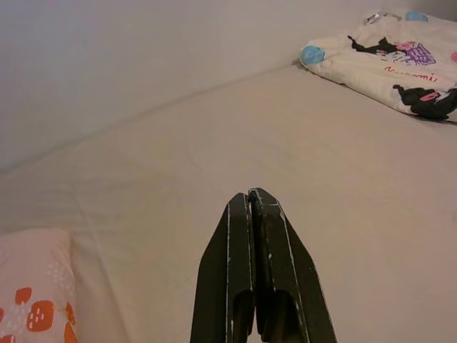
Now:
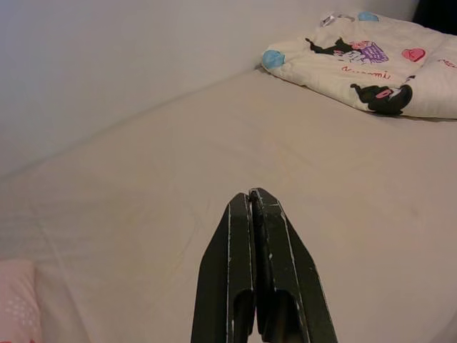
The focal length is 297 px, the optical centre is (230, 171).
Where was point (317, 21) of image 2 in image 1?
[361, 19]
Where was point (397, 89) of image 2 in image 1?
[444, 93]
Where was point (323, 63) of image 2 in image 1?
[365, 62]
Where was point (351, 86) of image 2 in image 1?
[394, 86]
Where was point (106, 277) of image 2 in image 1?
[137, 254]
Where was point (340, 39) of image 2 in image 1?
[384, 39]
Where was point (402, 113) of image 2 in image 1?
[448, 118]
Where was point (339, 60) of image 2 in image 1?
[382, 60]
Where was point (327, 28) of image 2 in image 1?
[371, 26]
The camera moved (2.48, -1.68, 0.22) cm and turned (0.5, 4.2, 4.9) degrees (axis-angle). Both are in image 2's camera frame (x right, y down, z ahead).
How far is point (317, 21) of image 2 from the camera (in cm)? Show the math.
In image 1: (361, 19)
Lens distortion: small
Corrected for the turn = (361, 19) rotated by (-0.5, -4.2, -4.9) degrees = (323, 17)
Shift in x = 323 - 317 = 6 px, too small to triangulate
Depth ~ 118.0 cm
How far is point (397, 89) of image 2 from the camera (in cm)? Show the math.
In image 1: (444, 93)
Lens distortion: small
Corrected for the turn = (444, 93) rotated by (-0.5, -4.2, -4.9) degrees = (405, 83)
Shift in x = 405 - 397 = 8 px, too small to triangulate
Depth ~ 80.1 cm
